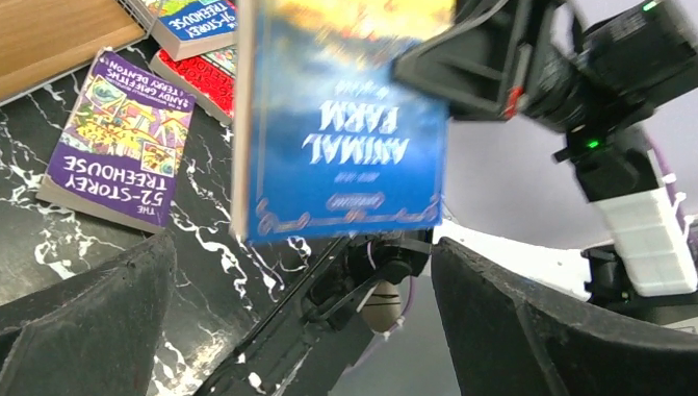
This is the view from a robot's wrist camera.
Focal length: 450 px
Prompt: If I'm looking through this camera, how far away is the point at x=164, y=395? Give it in mm. No need to be exact.
Response: 440 mm.

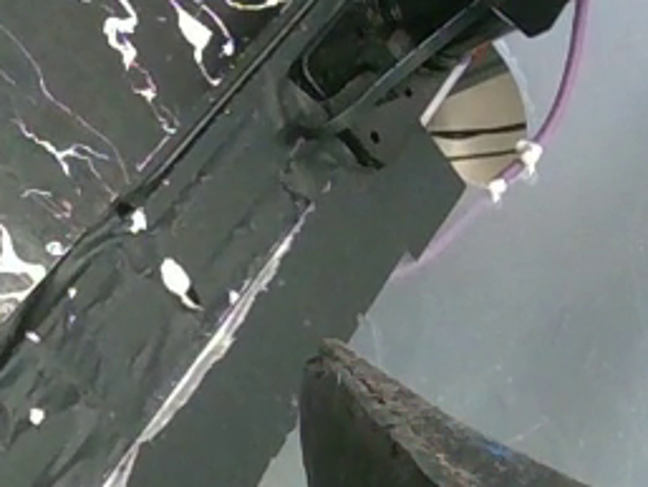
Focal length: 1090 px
Prompt: If I'm looking through this camera, how far away is the point at x=568, y=344? Give it in mm. No need to be exact.
Response: 640 mm.

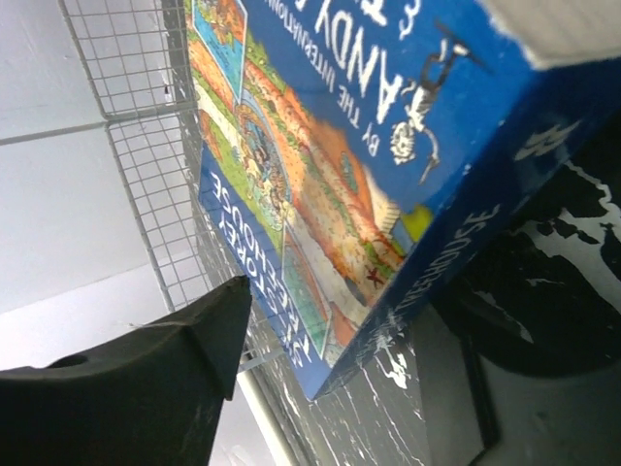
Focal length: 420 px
Prompt: If I'm looking through this camera, how far away is the point at x=447, y=363? Give it in mm. No need to be exact.
Response: 88 mm.

